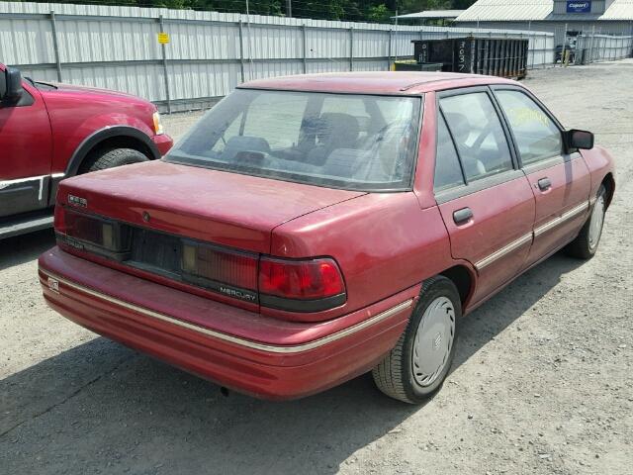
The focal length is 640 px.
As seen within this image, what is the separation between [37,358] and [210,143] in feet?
5.35

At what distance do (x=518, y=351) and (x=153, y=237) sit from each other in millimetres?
2303

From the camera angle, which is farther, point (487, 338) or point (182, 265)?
point (487, 338)

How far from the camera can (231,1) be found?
4638 cm

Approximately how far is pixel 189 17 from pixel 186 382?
15.6 meters

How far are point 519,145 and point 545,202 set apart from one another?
1.33 feet

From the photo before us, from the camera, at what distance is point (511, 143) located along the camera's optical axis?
3959 mm

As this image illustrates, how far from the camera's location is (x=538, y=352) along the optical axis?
388 cm

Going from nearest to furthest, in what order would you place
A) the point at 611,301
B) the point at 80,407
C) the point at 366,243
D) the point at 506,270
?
the point at 366,243 < the point at 80,407 < the point at 506,270 < the point at 611,301

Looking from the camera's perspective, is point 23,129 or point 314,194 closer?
point 314,194

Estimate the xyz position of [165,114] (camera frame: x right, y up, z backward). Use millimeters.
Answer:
(-4004, 3269, -16969)

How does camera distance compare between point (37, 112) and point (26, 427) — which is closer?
point (26, 427)

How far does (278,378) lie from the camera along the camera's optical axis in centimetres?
249

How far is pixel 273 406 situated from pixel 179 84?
50.3 ft

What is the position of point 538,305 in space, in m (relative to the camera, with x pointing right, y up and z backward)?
(1.60, -0.49, -4.61)

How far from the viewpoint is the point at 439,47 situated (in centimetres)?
2409

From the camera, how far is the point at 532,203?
12.9 feet

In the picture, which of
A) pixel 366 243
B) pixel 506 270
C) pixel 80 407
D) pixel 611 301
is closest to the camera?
pixel 366 243

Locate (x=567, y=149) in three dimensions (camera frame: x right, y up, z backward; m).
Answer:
(1.83, 0.64, -4.68)

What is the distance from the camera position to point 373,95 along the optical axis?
3.45 metres

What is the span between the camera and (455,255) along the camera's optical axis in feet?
10.5

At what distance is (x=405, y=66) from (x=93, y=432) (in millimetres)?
21579

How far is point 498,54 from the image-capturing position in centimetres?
2598
